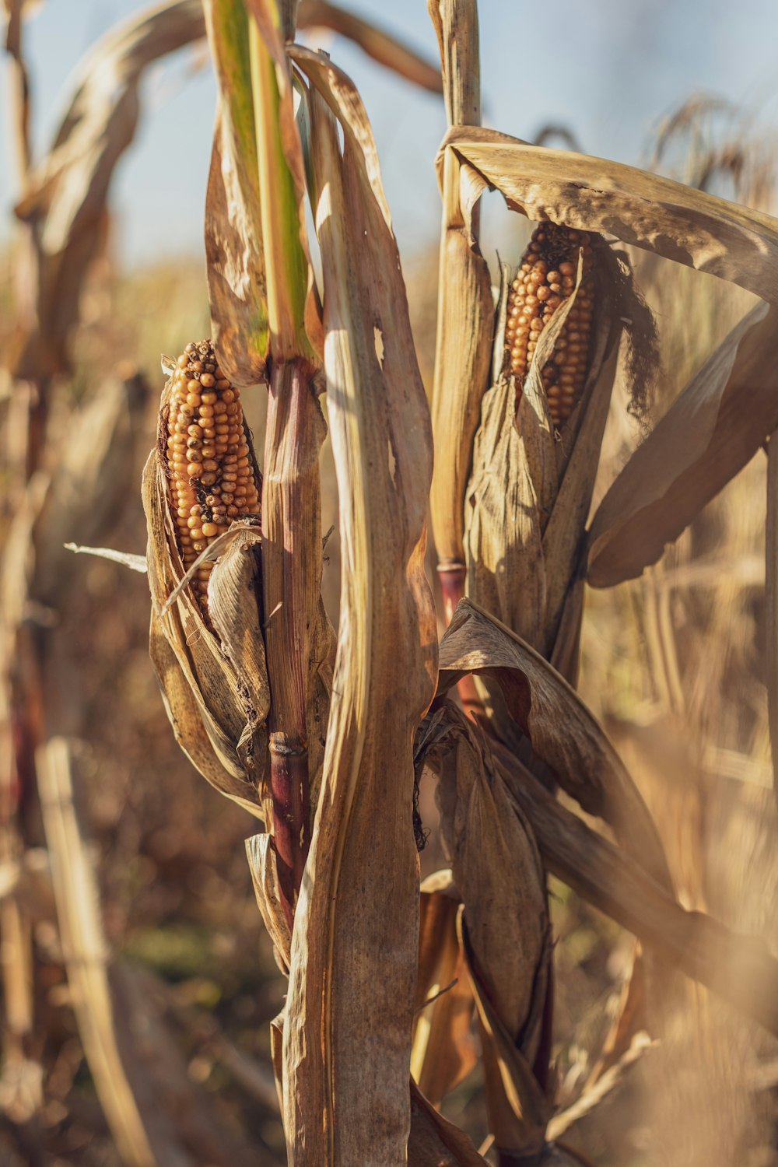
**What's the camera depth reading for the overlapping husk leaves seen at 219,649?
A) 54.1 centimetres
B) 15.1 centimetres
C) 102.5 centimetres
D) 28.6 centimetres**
A) 54.1 centimetres

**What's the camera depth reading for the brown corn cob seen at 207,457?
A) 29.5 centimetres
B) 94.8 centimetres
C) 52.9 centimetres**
C) 52.9 centimetres

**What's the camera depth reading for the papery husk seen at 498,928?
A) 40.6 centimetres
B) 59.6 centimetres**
B) 59.6 centimetres

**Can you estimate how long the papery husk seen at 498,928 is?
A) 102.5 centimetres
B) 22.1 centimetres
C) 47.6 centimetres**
B) 22.1 centimetres

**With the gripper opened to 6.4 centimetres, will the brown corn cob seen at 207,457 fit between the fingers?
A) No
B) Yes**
B) Yes

